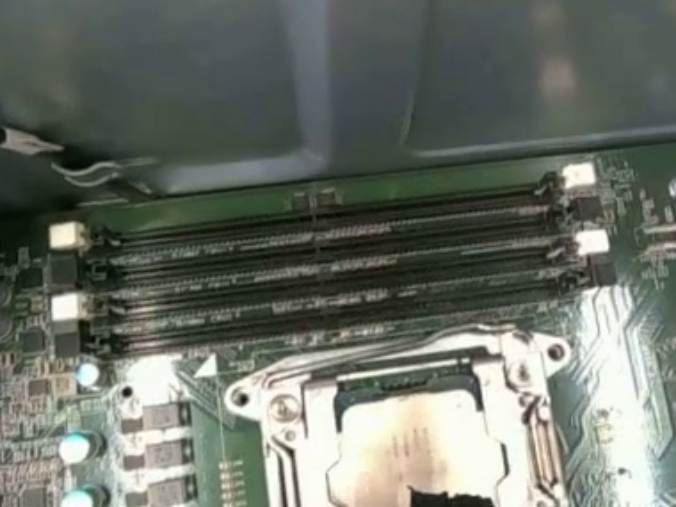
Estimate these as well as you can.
Question: Tell me how far into the scene pixel (337,475) sits, measured from the camera.
Answer: 19.8 centimetres

Question: Camera distance of the socket at (415,465)?
Answer: 19.7 centimetres

Question: distance camera pixel (40,431)
Answer: 20.9 centimetres

Question: Range to pixel (388,162)?
Answer: 22.1 centimetres

Question: In this picture, how far from the camera is pixel (525,351)?
Answer: 20.7 centimetres

Question: Give me the depth of pixel (570,426).
Answer: 20.6 centimetres

Question: Need depth of pixel (395,189) from the camera.
Answer: 22.2 centimetres

Question: How far into the scene is pixel (217,497), counting from the camera?
Answer: 20.3 centimetres

